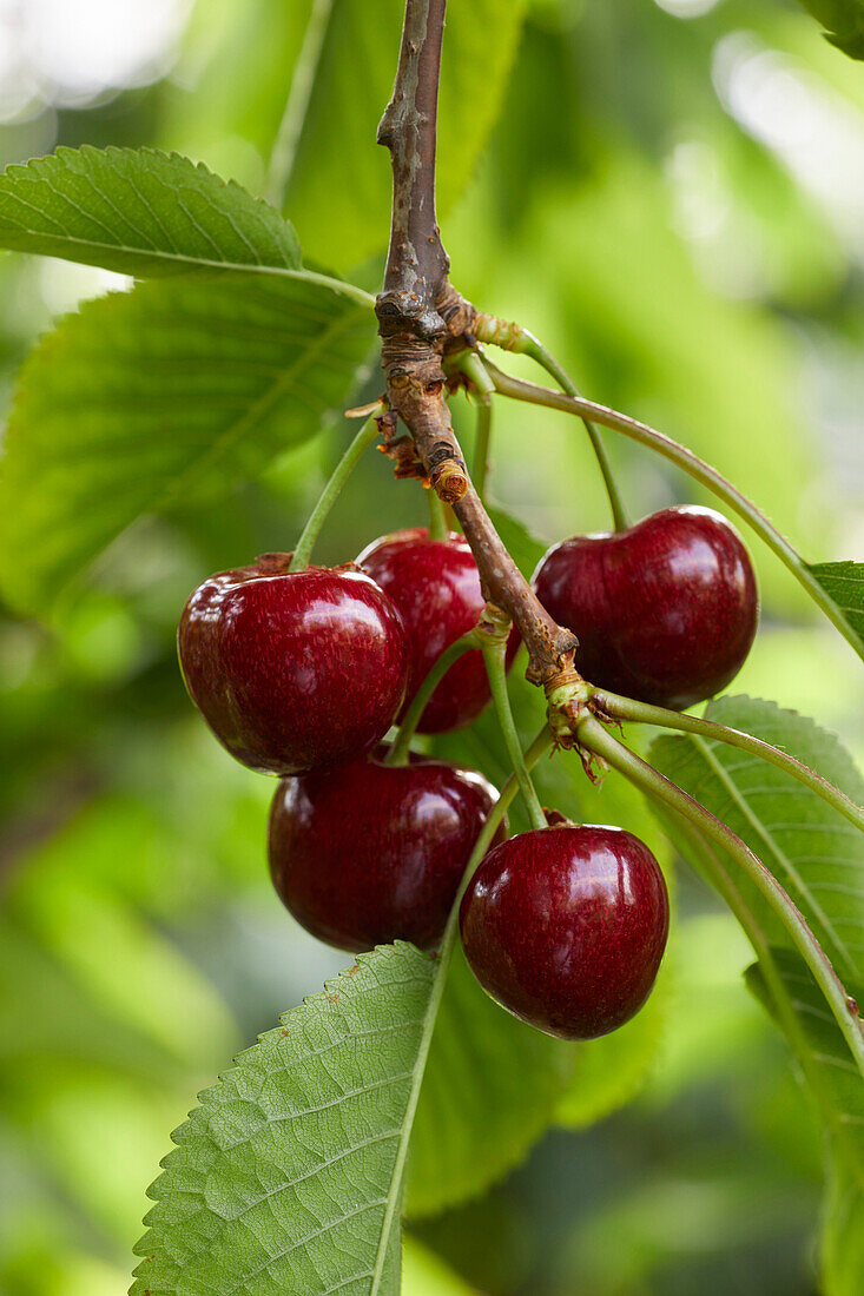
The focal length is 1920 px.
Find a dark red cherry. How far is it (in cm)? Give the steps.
Position in the image: (292, 662)
Edge pixels: (180, 623), (401, 699)
Apparent span = √((401 − 180)² + (699 − 623)²) = 234 px
Real span ≈ 2.6 cm
Depth = focal length × real span / apparent span = 1920 × 2.6 / 234 = 21.3 cm
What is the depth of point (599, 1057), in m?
0.286
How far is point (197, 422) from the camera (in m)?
0.283
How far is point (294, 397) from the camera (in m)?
0.279
